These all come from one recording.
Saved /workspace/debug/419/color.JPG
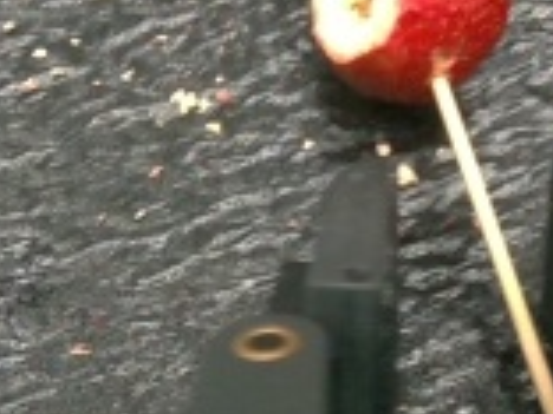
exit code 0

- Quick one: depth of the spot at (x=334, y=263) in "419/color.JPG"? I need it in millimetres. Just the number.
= 77
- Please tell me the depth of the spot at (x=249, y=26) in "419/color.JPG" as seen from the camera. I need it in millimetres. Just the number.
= 135
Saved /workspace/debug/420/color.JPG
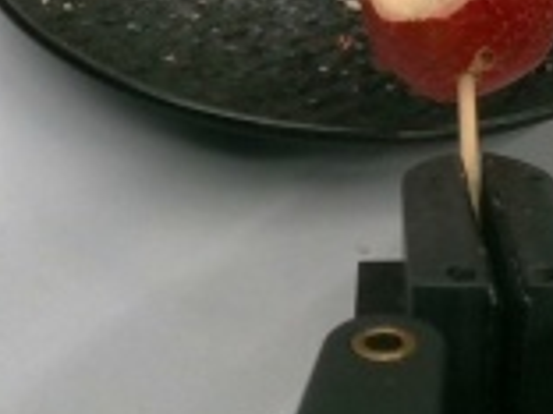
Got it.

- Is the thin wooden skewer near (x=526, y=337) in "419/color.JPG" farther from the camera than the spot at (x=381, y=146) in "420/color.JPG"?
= No
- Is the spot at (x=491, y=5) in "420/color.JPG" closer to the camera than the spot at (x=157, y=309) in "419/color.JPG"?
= Yes
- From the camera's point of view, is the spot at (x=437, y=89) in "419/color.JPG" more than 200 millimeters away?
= No
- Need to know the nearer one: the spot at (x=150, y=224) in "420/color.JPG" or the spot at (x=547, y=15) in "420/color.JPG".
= spot at (x=547, y=15) in "420/color.JPG"
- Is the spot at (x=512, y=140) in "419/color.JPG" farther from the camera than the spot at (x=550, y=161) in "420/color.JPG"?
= No
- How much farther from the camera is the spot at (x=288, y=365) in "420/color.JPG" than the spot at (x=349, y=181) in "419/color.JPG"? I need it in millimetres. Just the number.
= 54
